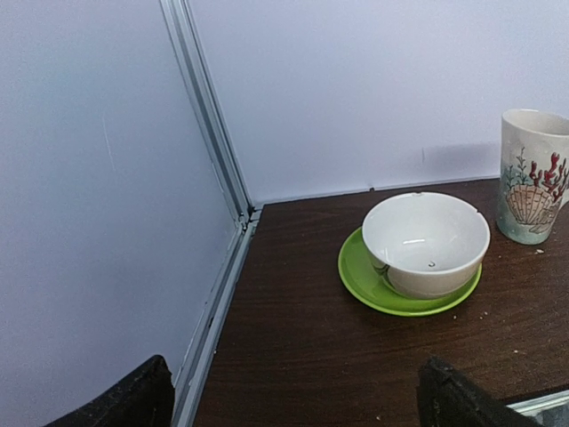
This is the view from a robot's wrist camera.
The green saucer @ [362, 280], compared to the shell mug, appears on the left side in the image.
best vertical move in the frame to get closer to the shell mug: up
